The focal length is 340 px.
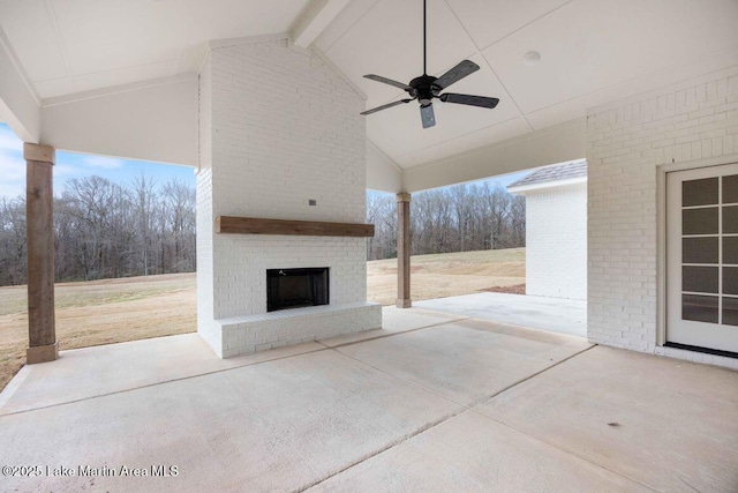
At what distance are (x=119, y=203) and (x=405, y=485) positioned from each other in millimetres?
5853

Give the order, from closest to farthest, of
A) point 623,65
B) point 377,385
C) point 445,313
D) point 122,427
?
point 122,427 < point 377,385 < point 623,65 < point 445,313

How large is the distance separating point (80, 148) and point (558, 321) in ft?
22.7

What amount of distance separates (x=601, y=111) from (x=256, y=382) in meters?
4.90

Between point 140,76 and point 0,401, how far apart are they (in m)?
3.49

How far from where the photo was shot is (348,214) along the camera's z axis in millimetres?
4961

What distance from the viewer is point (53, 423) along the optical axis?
232 centimetres

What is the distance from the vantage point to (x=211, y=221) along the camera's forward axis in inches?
156

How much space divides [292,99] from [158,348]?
3542mm

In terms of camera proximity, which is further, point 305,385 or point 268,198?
point 268,198

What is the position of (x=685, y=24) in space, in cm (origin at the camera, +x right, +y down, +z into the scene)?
(284, -199, 302)

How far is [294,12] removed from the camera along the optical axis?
152 inches

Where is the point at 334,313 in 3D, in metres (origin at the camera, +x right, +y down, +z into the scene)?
(-0.45, 0.89, 4.50)

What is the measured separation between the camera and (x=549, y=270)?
27.7 feet

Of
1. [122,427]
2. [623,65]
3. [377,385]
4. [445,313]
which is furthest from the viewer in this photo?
[445,313]

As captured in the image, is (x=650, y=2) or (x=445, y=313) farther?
(x=445, y=313)

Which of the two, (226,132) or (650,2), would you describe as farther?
(226,132)

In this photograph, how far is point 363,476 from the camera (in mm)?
1747

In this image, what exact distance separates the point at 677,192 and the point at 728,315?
1345 millimetres

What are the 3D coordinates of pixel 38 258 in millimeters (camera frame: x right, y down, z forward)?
(-3454, 121, 3521)

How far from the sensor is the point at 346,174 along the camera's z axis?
16.2 ft

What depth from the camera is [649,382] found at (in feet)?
9.70

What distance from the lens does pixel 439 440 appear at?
81.2 inches
